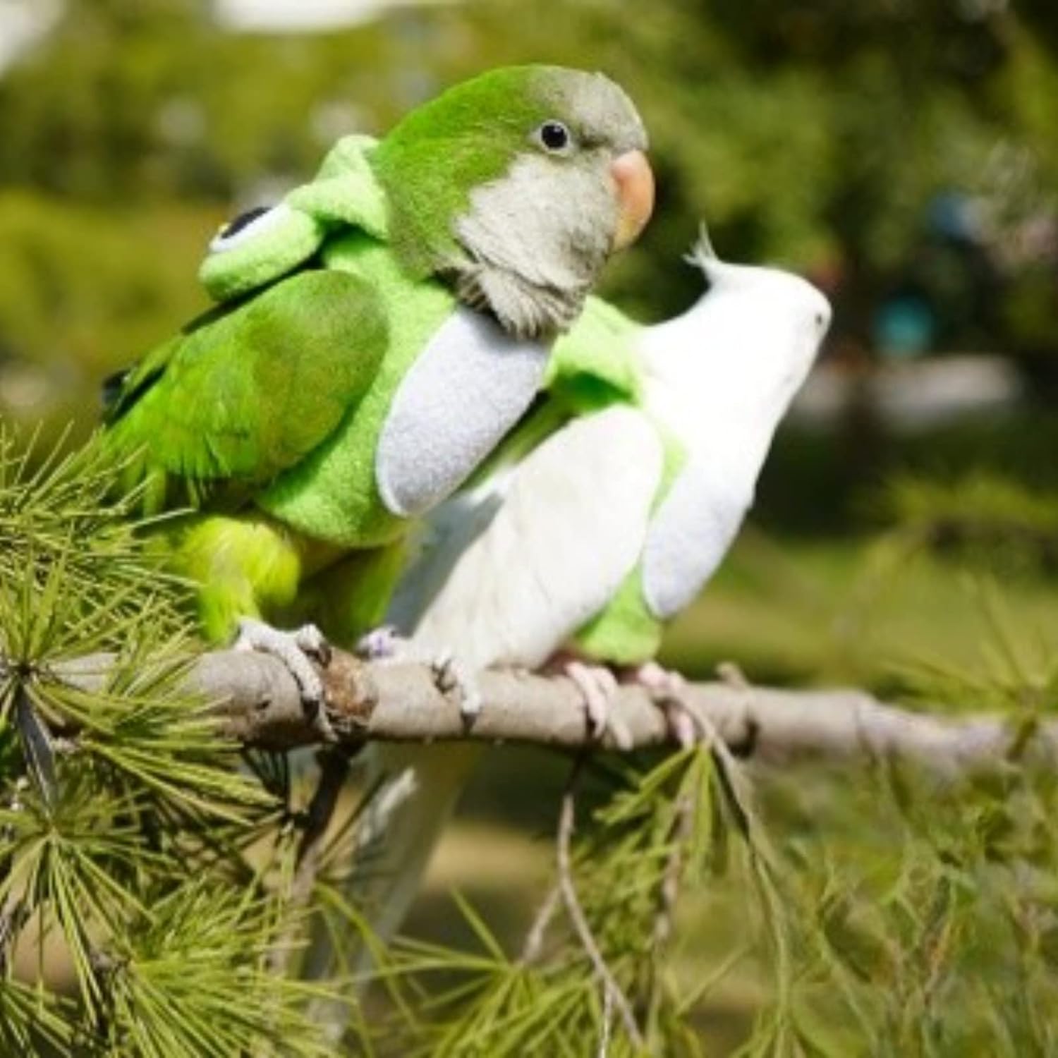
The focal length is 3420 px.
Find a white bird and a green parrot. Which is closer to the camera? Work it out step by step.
White bird: pixel (594, 529), depth ≈ 81.5 cm
Green parrot: pixel (372, 346), depth ≈ 70.3 cm
Comparison: 70.3 < 81.5
Answer: green parrot
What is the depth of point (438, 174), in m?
0.712
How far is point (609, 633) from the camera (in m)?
0.822
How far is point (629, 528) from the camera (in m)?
0.817
